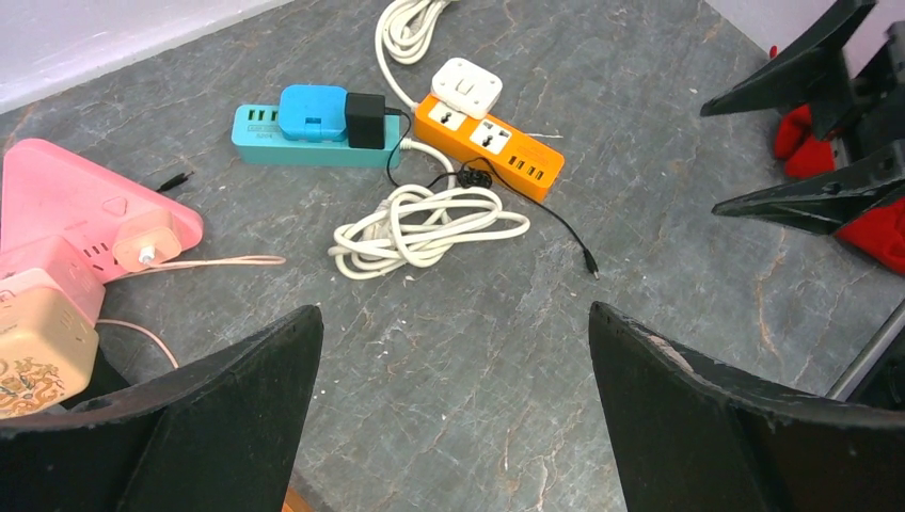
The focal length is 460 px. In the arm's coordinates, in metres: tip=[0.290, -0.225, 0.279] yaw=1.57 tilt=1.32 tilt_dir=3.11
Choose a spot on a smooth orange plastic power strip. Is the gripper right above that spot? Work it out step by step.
Smooth orange plastic power strip: at (529, 164)
Going straight down, the gripper lands at: (423, 412)
Gap right in the image ~ 0.099 m
Gap up in the image ~ 0.234 m
Image right, in the arm's axes = (cos(yaw), sin(yaw)) = (cos(1.57), sin(1.57)) = (0.001, 1.000)
Image up, in the arm's axes = (-sin(yaw), cos(yaw)) = (-1.000, 0.001)
Move = gap right * image right + gap up * image up = 0.099 * (0.001, 1.000) + 0.234 * (-1.000, 0.001) = (-0.234, 0.099) m
Target = tip + move = (0.290, -0.225) + (-0.234, 0.099) = (0.056, -0.126) m
Length of the move = sqrt((-0.234)**2 + 0.099**2) = 0.254 m
Lined up (within 0.02 m)? 0.254 >= 0.02, so no
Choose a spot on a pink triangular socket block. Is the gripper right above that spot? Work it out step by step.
Pink triangular socket block: at (70, 200)
Going straight down, the gripper lands at: (423, 412)
Gap right in the image ~ -0.274 m
Gap up in the image ~ 0.142 m
Image right, in the arm's axes = (cos(yaw), sin(yaw)) = (cos(1.57), sin(1.57)) = (0.001, 1.000)
Image up, in the arm's axes = (-sin(yaw), cos(yaw)) = (-1.000, 0.001)
Move = gap right * image right + gap up * image up = -0.274 * (0.001, 1.000) + 0.142 * (-1.000, 0.001) = (-0.142, -0.274) m
Target = tip + move = (0.290, -0.225) + (-0.142, -0.274) = (0.148, -0.499) m
Length of the move = sqrt((-0.142)**2 + (-0.274)**2) = 0.309 m
Lined up (within 0.02 m)? 0.309 >= 0.02, so no
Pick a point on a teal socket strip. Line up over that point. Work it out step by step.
Teal socket strip: at (262, 146)
Going straight down, the gripper lands at: (423, 412)
Gap right in the image ~ -0.161 m
Gap up in the image ~ 0.235 m
Image right, in the arm's axes = (cos(yaw), sin(yaw)) = (cos(1.57), sin(1.57)) = (0.001, 1.000)
Image up, in the arm's axes = (-sin(yaw), cos(yaw)) = (-1.000, 0.001)
Move = gap right * image right + gap up * image up = -0.161 * (0.001, 1.000) + 0.235 * (-1.000, 0.001) = (-0.235, -0.161) m
Target = tip + move = (0.290, -0.225) + (-0.235, -0.161) = (0.055, -0.386) m
Length of the move = sqrt((-0.235)**2 + (-0.161)**2) = 0.285 m
Lined up before moving (within 0.02 m)? 0.285 >= 0.02, so no
